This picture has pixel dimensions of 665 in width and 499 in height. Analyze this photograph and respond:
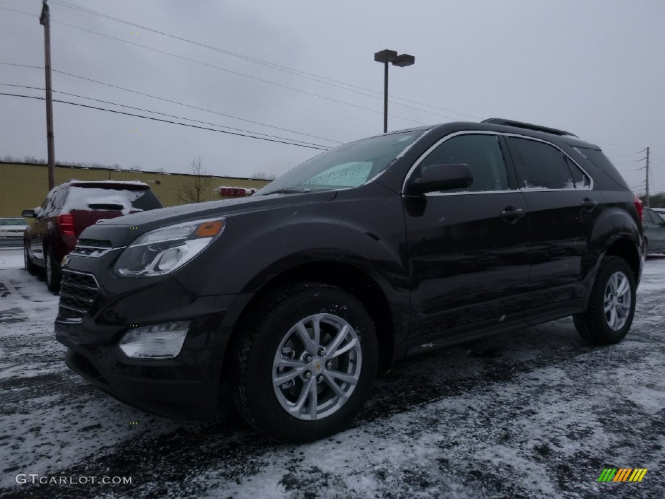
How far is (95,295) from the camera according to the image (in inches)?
80.7

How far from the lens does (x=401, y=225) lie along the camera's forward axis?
2484mm

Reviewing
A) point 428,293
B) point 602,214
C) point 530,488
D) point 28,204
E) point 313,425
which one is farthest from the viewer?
point 28,204

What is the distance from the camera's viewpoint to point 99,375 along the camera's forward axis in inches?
80.0

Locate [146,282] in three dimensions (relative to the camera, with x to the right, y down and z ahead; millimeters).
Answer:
(-770, 136, 1918)

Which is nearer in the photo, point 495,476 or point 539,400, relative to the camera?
point 495,476

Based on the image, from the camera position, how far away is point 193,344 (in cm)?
190

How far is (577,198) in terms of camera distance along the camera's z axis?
11.5ft

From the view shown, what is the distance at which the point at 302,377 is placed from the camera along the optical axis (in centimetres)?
214

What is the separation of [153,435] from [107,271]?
0.84 meters

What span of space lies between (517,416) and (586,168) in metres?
2.30

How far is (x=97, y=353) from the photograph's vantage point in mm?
1968

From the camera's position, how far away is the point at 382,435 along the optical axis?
87.7 inches

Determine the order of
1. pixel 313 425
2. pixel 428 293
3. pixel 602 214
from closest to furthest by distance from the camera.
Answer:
pixel 313 425, pixel 428 293, pixel 602 214

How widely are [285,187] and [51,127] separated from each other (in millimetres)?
17079

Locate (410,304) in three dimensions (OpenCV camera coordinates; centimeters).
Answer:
(41, 29, 247)

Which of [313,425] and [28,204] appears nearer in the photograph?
[313,425]

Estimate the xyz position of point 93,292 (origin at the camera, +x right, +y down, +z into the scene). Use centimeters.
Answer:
(-107, 19, 208)

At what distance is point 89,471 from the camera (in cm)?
193

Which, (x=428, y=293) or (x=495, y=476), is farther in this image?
(x=428, y=293)

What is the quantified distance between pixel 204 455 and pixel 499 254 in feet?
6.61

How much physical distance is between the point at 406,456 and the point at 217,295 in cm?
108

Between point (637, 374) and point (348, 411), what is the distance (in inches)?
84.5
